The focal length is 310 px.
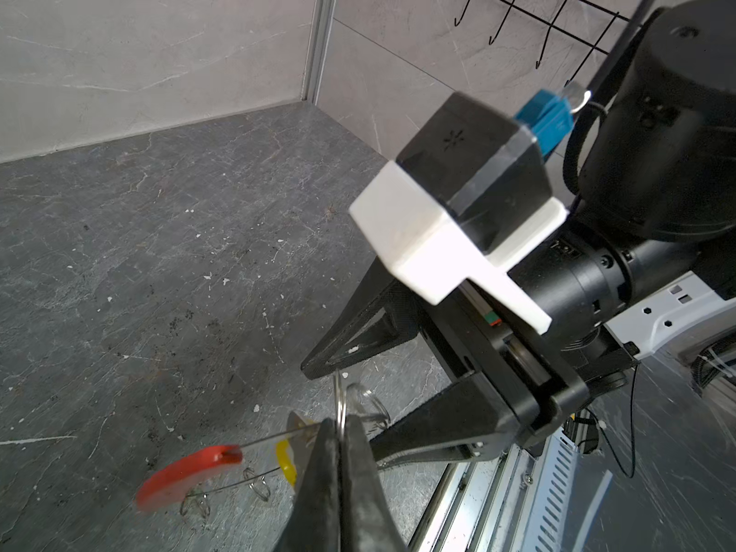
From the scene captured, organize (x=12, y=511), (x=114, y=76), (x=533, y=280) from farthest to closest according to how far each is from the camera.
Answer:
(x=114, y=76) → (x=12, y=511) → (x=533, y=280)

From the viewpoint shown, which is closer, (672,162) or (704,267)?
(672,162)

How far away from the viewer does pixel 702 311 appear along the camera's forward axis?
0.300 m

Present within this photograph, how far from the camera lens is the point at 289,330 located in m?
0.408

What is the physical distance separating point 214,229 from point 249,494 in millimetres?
336

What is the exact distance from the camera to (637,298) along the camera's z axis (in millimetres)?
150

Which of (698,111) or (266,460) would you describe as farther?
(266,460)

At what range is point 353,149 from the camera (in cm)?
73.6

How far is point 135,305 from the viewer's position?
0.356m

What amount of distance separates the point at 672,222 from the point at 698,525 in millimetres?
539

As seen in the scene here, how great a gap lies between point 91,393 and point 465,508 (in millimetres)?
410

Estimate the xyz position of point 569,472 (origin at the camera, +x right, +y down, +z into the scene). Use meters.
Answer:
(0.252, 0.231, 0.427)

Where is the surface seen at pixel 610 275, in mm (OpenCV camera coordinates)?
(102, 0, 141)

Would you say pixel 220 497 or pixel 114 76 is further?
pixel 114 76

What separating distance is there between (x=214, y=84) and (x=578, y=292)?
0.743 m

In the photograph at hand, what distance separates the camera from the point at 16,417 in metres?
0.264

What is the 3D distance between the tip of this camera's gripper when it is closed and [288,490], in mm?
271

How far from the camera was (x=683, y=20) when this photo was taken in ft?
0.306

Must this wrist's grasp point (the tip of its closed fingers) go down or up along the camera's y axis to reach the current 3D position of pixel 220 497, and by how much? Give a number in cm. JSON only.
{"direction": "down", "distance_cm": 14.6}

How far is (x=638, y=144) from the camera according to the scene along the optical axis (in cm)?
11.3

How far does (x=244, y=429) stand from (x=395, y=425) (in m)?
0.257

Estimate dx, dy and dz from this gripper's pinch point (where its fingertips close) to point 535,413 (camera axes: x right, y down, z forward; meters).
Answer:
(0.068, -0.001, 0.021)

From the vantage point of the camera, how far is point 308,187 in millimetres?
599

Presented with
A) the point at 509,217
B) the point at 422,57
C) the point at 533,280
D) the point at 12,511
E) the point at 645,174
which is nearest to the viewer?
the point at 509,217

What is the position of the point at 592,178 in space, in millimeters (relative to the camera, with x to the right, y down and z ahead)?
(96, -40, 141)

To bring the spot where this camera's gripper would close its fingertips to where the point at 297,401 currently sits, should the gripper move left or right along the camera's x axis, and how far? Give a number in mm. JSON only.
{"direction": "left", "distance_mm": 74}

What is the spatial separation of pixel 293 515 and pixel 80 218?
523 mm
